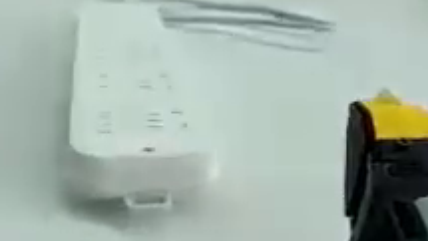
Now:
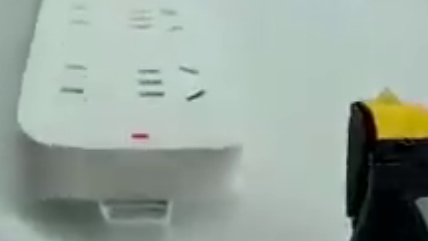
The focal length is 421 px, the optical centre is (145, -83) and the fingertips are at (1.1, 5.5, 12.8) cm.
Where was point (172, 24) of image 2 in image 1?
[168, 84]
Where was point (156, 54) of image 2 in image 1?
[158, 104]
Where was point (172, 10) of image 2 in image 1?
[166, 74]
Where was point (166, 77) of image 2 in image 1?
[165, 117]
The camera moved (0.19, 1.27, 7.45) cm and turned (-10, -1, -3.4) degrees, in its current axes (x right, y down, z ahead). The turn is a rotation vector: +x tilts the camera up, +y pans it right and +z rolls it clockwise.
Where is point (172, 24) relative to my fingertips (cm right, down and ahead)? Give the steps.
Match in image 1: (168, 84)
Lens distortion: too large to triangulate
Depth by eye ~ 16.1 cm
Right of the camera = (x - centre x) * depth / focal length = (172 - 145) * 16.1 / 421 = 1.0 cm
Down from the camera = (y - centre y) * depth / focal length = (24 - (-83)) * 16.1 / 421 = 4.1 cm
Offset = (right, down, depth) - fingertips = (1.0, 4.1, 16.1) - (1.1, 5.5, 12.8) = (-0.1, -1.4, 3.3) cm
Between the fingers? no
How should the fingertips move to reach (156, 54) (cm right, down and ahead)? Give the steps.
Match in image 1: (158, 104)
Lens distortion: too large to triangulate
Depth by eye ~ 14.1 cm
Right of the camera ~ 0.4 cm
Down from the camera ~ 4.8 cm
Offset = (right, down, depth) - fingertips = (0.4, 4.8, 14.1) - (1.1, 5.5, 12.8) = (-0.7, -0.7, 1.3) cm
Between the fingers? maybe
